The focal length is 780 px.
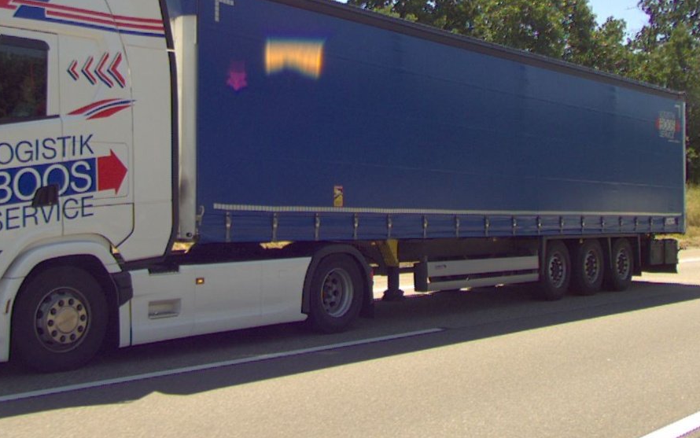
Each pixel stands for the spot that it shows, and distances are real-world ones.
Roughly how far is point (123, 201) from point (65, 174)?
0.68 meters

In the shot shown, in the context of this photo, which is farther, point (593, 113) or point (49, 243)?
point (593, 113)

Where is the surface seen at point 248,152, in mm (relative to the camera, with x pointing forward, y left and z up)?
(8560, 1127, 712)

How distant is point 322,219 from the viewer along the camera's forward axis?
9.46 m

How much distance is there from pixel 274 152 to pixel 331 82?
1307 millimetres

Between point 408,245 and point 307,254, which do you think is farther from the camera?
point 408,245

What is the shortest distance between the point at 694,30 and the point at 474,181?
5872cm

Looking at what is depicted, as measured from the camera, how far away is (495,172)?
12.4 meters

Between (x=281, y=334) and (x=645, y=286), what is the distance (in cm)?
950

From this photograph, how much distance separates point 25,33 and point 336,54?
4044mm

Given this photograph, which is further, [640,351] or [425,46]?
[425,46]

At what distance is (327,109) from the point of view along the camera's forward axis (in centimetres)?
949

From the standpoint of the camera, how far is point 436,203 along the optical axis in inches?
440

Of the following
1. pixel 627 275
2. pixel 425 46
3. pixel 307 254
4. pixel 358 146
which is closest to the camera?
pixel 307 254

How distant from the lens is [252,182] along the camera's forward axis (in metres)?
8.58

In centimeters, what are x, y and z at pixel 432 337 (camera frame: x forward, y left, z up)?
(930, -92, -132)

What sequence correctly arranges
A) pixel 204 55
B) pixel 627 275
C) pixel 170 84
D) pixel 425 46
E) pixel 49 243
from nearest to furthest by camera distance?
pixel 49 243 → pixel 170 84 → pixel 204 55 → pixel 425 46 → pixel 627 275

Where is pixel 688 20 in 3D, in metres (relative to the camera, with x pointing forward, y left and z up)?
(63.72, -25.29, 14.55)

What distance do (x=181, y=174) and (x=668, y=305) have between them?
8.56 metres

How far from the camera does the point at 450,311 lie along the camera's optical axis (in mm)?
11774

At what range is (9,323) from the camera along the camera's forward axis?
6.57m

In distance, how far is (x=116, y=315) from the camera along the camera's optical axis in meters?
7.29

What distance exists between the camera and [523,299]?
13553 millimetres
